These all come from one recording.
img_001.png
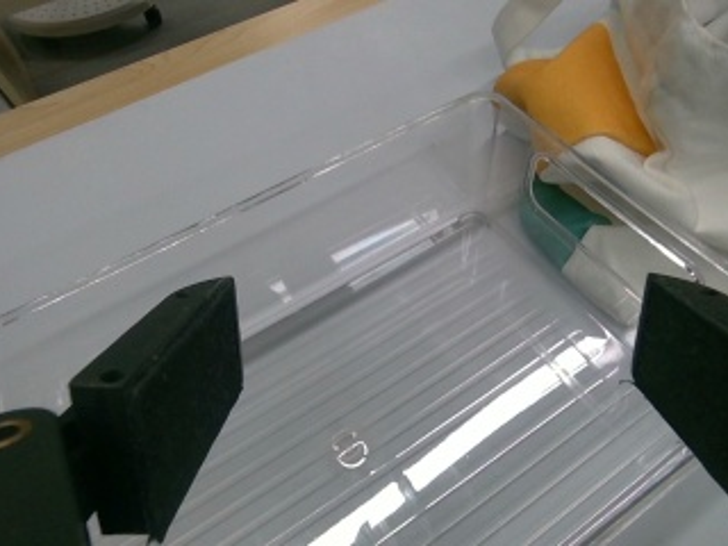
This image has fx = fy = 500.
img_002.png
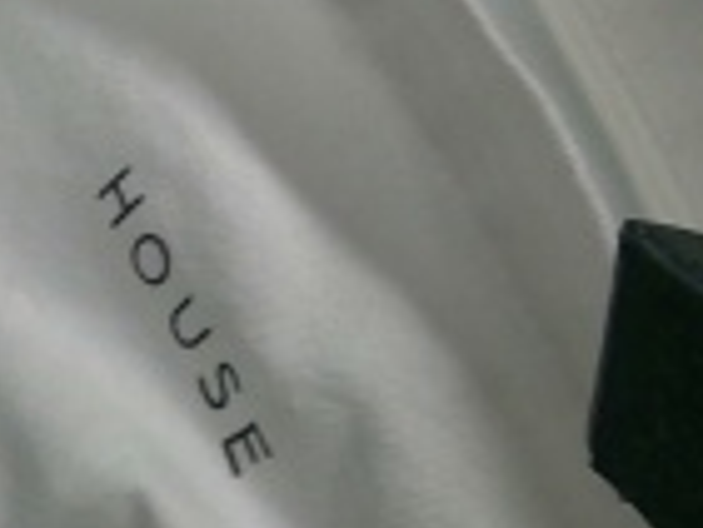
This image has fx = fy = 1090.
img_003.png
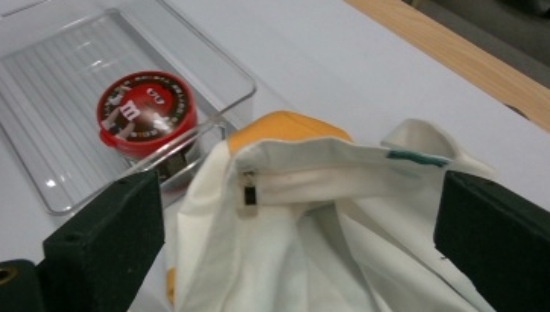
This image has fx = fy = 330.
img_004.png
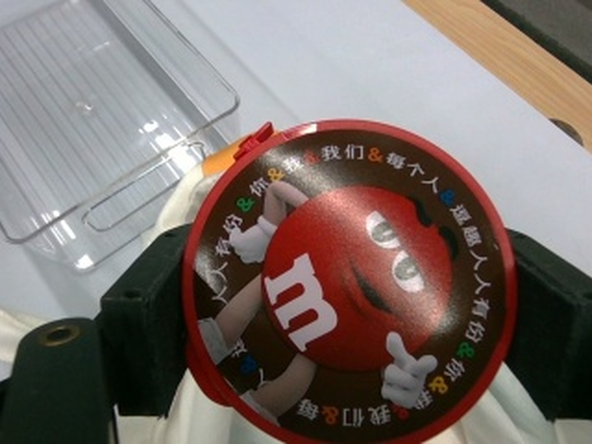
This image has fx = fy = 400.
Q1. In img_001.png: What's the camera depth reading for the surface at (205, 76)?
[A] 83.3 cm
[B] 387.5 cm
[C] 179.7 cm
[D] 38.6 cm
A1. D

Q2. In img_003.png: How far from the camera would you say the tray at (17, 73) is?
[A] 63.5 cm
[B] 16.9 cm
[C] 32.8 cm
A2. C

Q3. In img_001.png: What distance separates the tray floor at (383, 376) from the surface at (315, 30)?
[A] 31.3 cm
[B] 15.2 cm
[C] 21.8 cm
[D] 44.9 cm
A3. A

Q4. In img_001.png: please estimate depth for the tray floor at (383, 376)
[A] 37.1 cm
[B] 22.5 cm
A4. B

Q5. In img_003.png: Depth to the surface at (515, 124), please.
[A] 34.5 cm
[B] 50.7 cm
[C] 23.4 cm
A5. A

